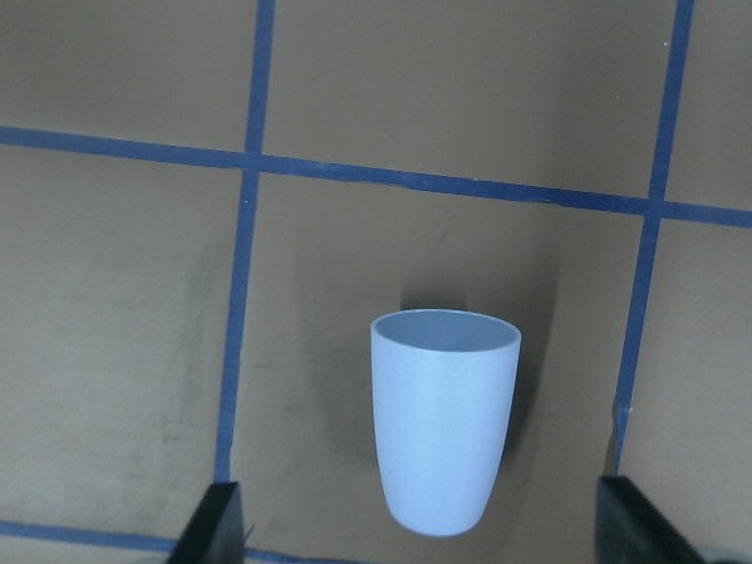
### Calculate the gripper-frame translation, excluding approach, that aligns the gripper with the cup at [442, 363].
Slide 2.0 cm right and 0.8 cm up.

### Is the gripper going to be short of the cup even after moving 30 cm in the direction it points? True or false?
false

